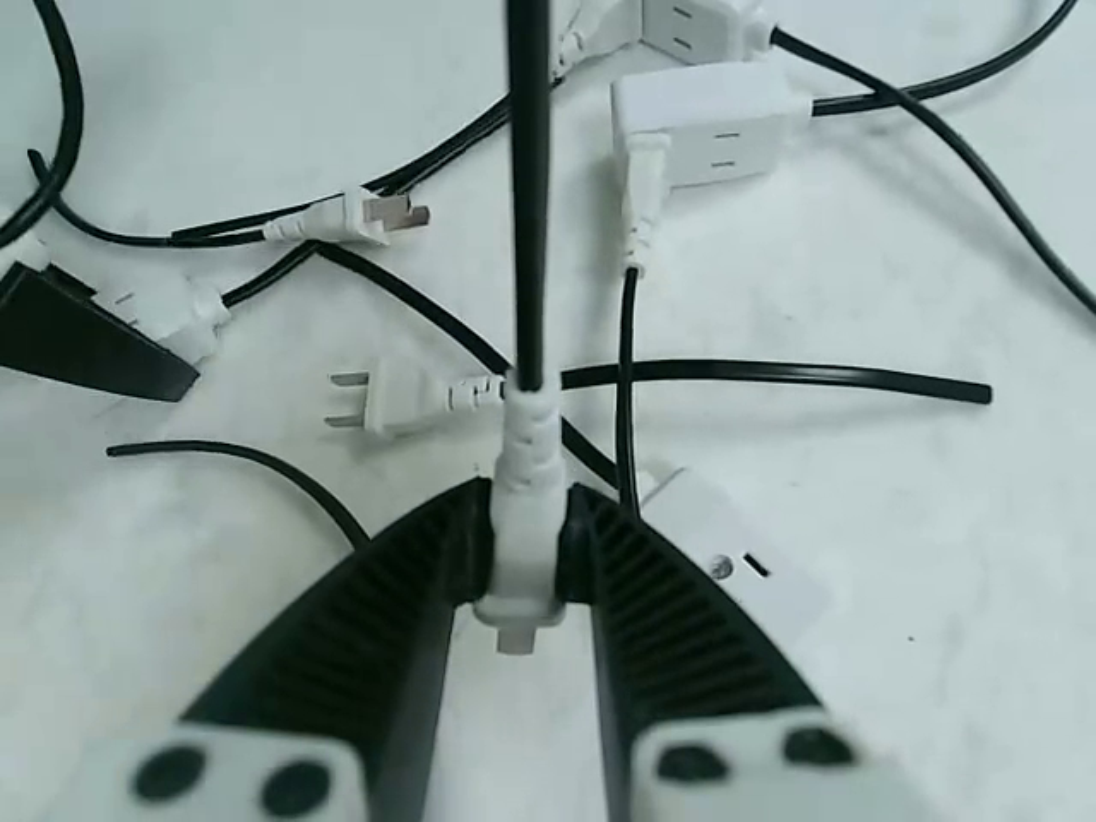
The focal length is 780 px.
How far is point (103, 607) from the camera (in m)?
0.23
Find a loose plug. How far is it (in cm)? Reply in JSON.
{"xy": [403, 399], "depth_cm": 21.7}
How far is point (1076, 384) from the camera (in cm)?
19.5
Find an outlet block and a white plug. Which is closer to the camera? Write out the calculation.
Outlet block: at (740, 552), depth ≈ 17.5 cm
White plug: at (526, 449), depth ≈ 11.3 cm
Comparison: 11.3 < 17.5
Closer to the camera: white plug
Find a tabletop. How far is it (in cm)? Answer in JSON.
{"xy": [959, 600], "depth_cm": 18.2}
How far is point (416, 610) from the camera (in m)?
0.10
